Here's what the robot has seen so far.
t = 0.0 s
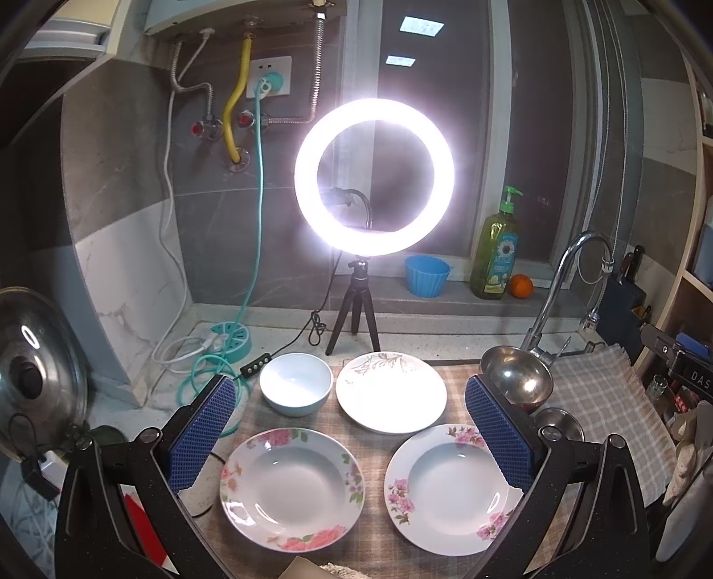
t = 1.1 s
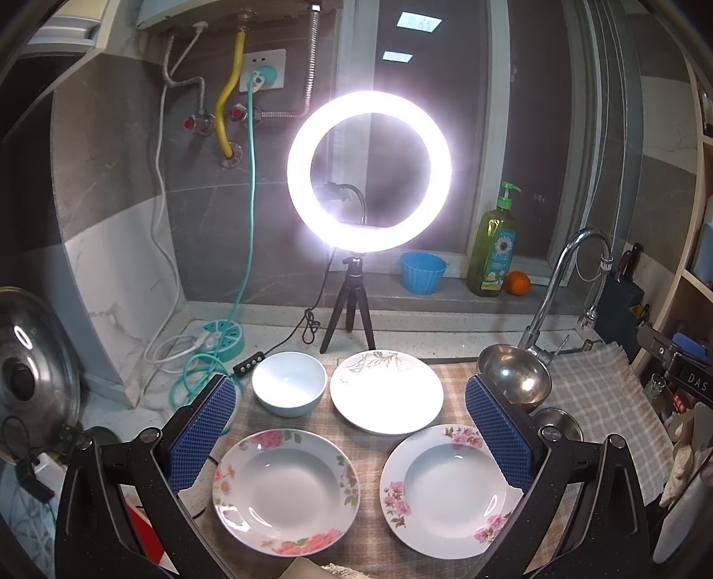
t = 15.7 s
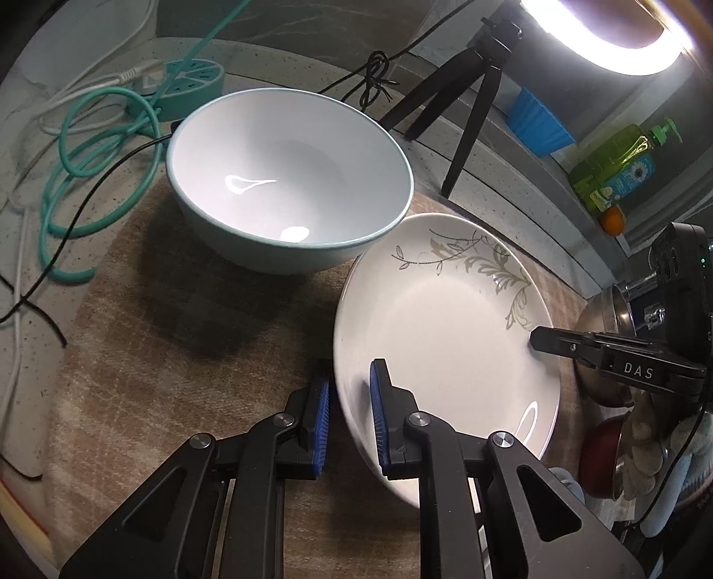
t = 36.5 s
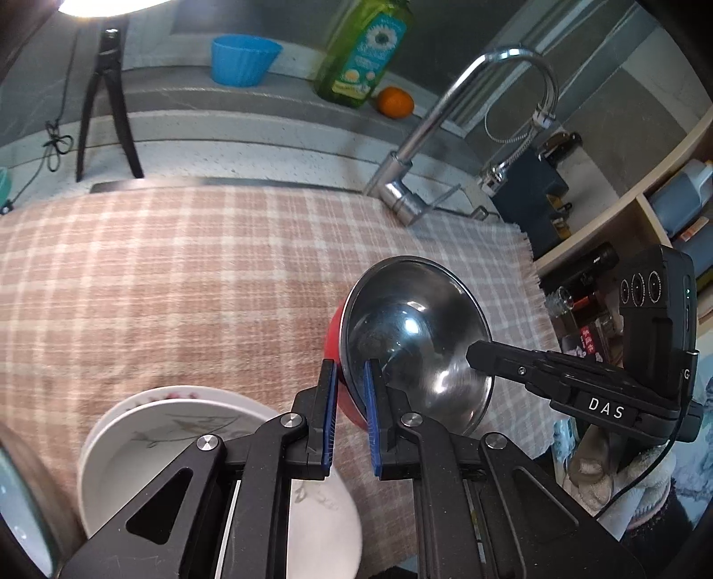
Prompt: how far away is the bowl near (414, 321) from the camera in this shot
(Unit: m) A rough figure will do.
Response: 0.18

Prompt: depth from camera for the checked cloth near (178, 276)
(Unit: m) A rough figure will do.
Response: 0.20

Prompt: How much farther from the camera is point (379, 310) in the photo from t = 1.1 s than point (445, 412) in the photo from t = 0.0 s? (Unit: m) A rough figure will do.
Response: 0.22

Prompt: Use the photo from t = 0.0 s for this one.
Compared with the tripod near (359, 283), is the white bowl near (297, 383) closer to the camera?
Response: yep

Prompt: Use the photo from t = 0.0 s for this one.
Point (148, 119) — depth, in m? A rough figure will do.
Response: 0.33

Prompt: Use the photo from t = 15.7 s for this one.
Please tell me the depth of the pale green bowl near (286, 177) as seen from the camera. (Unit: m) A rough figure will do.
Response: 0.13

